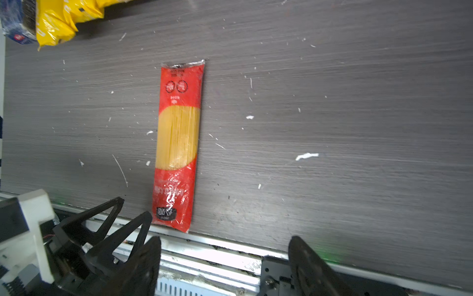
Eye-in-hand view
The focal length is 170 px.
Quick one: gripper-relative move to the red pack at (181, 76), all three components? 0.091 m left, 0.063 m up, 0.265 m forward
